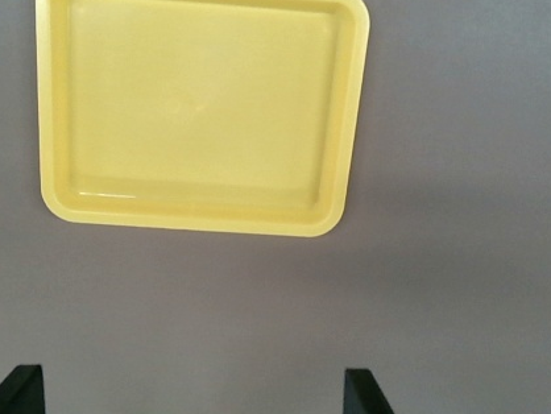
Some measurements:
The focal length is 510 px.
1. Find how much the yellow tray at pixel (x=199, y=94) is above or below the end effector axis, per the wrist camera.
up: 4.8 inches
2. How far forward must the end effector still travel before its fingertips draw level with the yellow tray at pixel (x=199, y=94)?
about 16.1 inches
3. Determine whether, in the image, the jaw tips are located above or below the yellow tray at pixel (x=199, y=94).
below
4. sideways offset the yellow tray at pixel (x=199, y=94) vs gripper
left: 0.9 inches
